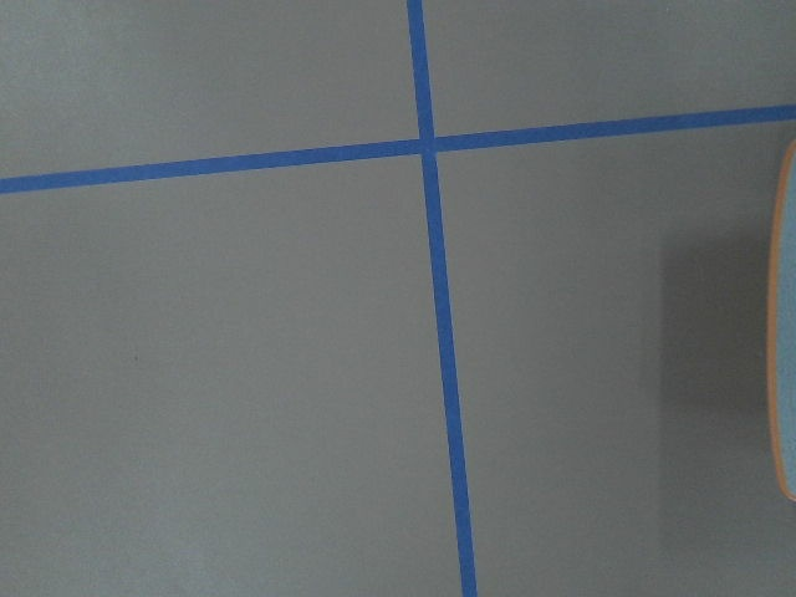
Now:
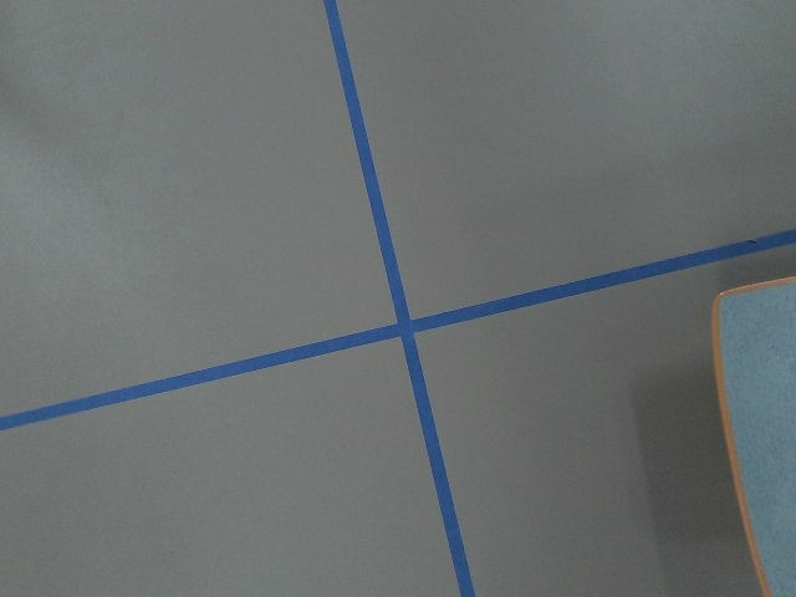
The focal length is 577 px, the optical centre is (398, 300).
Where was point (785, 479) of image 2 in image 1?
out of view
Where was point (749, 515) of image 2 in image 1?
[774, 381]
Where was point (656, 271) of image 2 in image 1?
[715, 121]
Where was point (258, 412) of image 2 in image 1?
[247, 217]
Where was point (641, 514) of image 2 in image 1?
[648, 377]
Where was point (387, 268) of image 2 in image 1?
[416, 72]
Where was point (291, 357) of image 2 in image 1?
[292, 160]
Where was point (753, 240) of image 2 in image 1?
out of view
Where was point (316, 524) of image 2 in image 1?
[301, 346]
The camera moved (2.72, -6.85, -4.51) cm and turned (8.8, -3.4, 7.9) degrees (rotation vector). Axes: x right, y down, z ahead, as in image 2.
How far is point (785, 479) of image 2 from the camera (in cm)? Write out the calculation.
Same point in image 1: out of view, so can't triangulate
Estimated depth ≈ 35.7 cm
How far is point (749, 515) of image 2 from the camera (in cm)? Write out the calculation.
Same point in image 1: (774, 381)
Lens distortion: small
With the camera's turn undone = (774, 381) rotated by (-8.8, 3.4, -7.9) degrees = (851, 420)
Parallax in x = 851 - 749 = 102 px
Pixels from centre = 851 - 398 = 453 px
Depth = (focal length * move right - pixels from centre * move ahead) / parallax = (577 * 2.72 - 453 * (-4.51)) / 102 = (1569.44 - (-2043.03)) / 102 = 3612.47 / 102 = 35.4 cm
